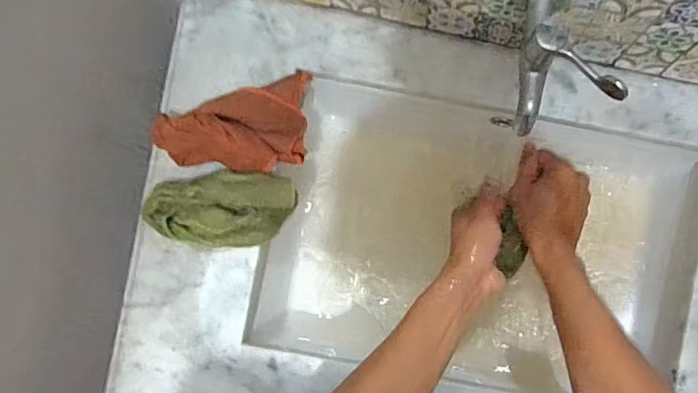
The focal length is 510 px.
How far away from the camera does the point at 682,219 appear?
0.547m

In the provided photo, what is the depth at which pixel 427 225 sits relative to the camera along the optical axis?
2.098 ft

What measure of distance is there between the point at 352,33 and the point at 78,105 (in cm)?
29.1

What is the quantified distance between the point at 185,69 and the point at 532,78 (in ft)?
1.183

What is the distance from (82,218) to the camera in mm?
613

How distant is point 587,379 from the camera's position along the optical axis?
38.5 centimetres

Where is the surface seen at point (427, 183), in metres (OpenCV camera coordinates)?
(0.102, -0.015, 0.641)

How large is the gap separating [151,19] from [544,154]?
0.459 m

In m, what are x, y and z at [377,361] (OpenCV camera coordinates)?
(0.026, 0.143, 0.427)

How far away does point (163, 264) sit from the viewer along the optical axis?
55.7 centimetres

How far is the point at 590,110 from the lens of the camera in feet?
1.648

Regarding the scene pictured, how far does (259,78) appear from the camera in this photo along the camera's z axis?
22.21 inches

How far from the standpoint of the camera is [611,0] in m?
0.395

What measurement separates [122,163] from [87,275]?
134 mm

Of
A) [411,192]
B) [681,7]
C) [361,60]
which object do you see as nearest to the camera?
[681,7]

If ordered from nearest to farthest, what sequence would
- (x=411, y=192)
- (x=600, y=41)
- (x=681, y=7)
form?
(x=681, y=7), (x=600, y=41), (x=411, y=192)

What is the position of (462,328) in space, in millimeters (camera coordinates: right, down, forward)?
(108, 124, 456)

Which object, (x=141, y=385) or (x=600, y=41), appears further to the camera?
(x=141, y=385)

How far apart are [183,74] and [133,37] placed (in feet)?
0.290

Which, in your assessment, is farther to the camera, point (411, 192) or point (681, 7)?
point (411, 192)

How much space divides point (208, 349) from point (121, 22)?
14.07 inches

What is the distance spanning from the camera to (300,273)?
26.03 inches

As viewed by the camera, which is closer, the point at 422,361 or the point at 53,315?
the point at 422,361
